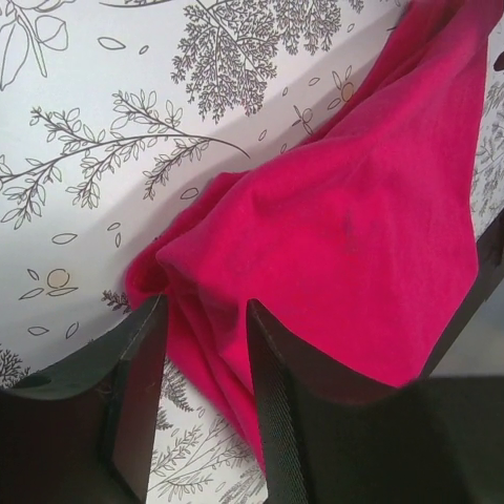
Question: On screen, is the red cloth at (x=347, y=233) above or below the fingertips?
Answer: above

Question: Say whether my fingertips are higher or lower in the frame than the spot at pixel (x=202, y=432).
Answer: higher

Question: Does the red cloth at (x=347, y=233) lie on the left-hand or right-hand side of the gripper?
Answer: right

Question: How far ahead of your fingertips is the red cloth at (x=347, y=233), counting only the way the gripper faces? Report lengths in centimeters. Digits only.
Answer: 5.4

